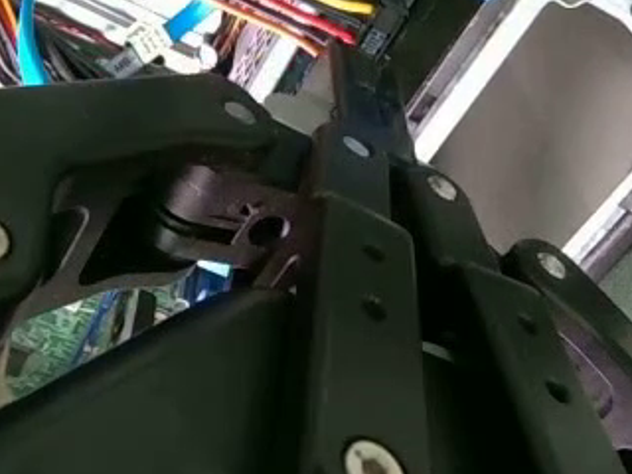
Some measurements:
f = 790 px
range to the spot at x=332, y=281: 8.8 cm
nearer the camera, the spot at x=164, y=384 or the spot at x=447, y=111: the spot at x=164, y=384
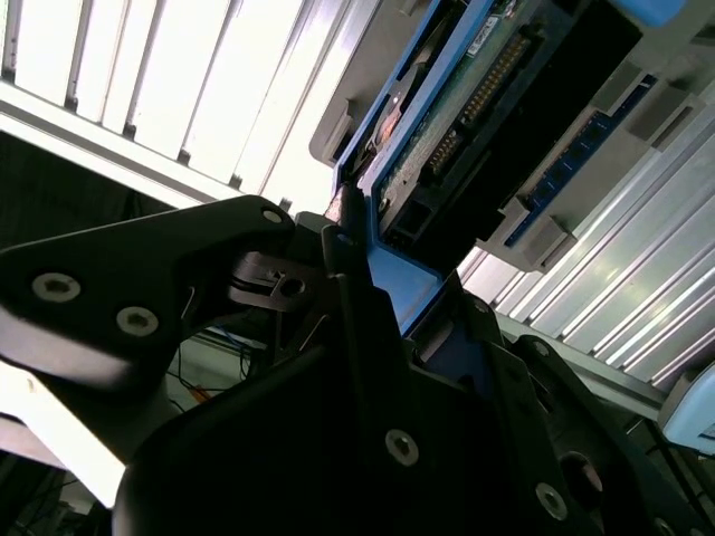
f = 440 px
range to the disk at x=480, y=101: 11.6 cm
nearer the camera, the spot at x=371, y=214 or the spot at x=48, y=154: the spot at x=371, y=214
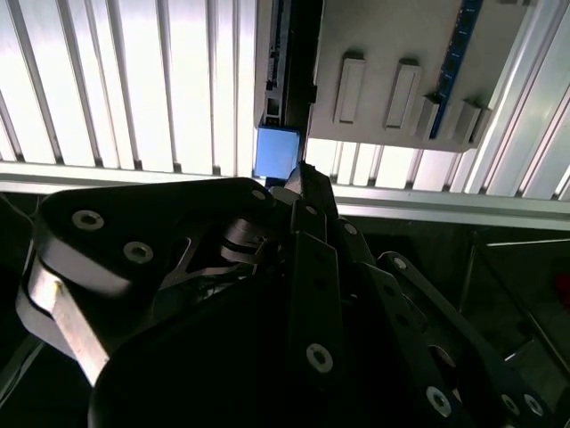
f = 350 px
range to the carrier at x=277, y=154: 17.7 cm
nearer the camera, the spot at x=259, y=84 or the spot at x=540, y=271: the spot at x=259, y=84
